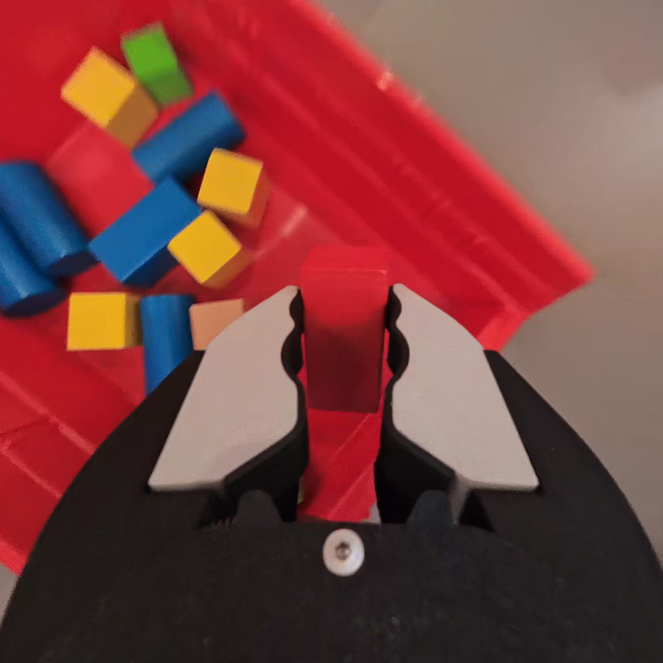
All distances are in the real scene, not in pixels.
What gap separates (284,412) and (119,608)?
0.126 feet

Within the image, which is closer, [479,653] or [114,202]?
[479,653]

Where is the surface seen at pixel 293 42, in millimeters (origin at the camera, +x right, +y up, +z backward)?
(-16, 124, -141)

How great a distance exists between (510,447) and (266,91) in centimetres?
20.5

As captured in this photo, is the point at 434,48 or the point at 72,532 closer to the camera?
the point at 72,532

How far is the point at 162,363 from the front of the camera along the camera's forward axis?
0.198 m

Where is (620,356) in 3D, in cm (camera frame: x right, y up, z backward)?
(20.8, -1.8, -23.4)

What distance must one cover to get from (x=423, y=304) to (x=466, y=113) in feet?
0.650

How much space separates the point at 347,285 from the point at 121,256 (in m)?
0.148

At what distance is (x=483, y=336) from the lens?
0.590 feet

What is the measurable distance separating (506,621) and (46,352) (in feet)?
0.804

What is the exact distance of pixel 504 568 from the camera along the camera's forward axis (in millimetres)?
48

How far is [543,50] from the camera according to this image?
22.8 centimetres

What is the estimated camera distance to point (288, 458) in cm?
7.2

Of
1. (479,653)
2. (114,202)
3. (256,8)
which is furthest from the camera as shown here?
(114,202)

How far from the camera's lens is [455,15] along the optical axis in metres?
0.226

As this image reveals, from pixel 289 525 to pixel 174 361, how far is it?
167mm

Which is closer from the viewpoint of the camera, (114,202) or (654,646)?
(654,646)

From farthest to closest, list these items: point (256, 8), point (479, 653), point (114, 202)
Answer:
point (114, 202)
point (256, 8)
point (479, 653)

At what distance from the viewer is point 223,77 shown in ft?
0.665

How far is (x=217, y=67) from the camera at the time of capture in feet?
0.650

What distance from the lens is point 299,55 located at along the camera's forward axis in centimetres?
14.4

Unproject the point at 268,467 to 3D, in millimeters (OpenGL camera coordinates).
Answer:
(-12, -26, -69)
